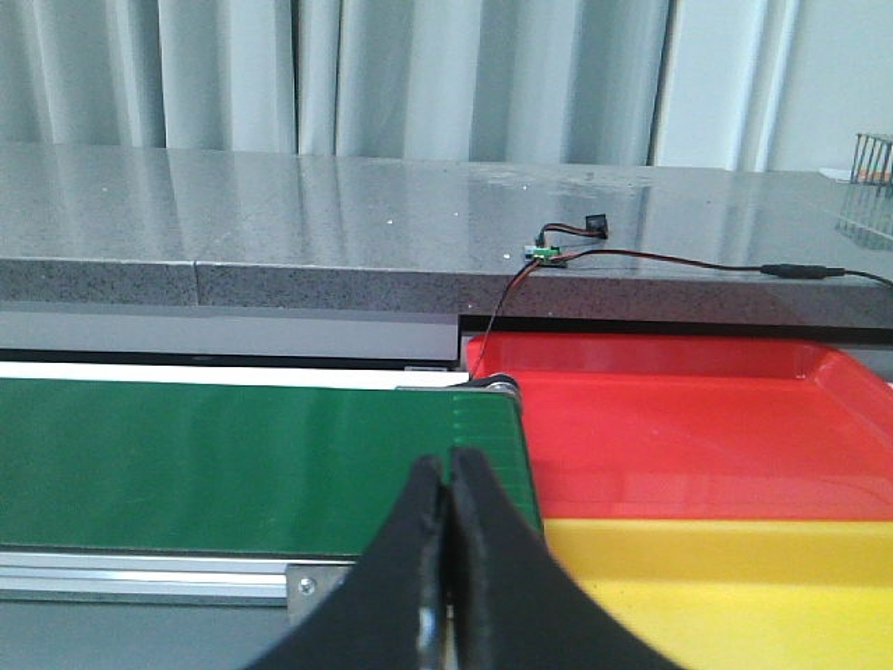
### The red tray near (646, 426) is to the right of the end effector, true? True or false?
True.

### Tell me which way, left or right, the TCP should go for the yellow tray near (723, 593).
Right.

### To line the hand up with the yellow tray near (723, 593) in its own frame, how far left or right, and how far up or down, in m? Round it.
Right 0.14 m, then down 0.19 m.

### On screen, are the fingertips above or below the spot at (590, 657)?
Above.

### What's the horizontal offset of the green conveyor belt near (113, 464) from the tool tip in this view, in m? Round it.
Left 0.17 m.

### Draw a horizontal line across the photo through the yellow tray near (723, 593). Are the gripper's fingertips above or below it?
Above.

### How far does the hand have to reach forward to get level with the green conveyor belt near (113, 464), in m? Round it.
About 0.20 m.

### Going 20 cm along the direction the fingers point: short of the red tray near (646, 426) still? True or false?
True.

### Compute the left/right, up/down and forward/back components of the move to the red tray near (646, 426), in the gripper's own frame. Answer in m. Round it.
Right 0.15 m, then down 0.19 m, then forward 0.37 m.

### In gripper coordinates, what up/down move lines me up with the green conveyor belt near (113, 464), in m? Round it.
Down 0.12 m.

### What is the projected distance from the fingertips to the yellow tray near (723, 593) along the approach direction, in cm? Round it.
About 19 cm.

